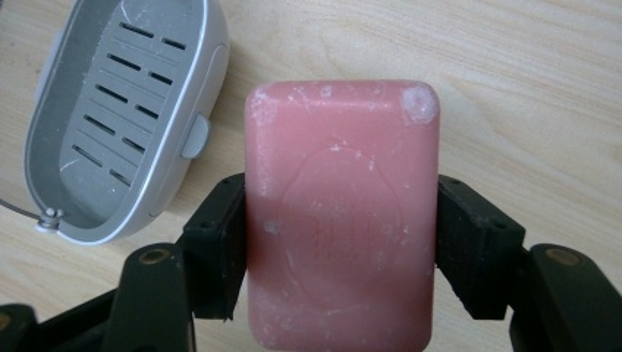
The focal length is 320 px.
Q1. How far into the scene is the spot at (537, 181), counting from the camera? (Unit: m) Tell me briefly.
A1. The spot at (537, 181) sits 0.161 m from the camera.

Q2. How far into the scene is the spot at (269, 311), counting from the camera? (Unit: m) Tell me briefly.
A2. The spot at (269, 311) sits 0.086 m from the camera.

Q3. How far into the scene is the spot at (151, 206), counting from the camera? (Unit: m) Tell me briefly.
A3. The spot at (151, 206) sits 0.152 m from the camera.

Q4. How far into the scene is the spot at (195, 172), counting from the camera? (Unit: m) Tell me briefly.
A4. The spot at (195, 172) sits 0.182 m from the camera.

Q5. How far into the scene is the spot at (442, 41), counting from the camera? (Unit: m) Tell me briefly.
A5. The spot at (442, 41) sits 0.164 m from the camera.

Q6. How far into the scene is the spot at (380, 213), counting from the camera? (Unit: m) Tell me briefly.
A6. The spot at (380, 213) sits 0.080 m from the camera.

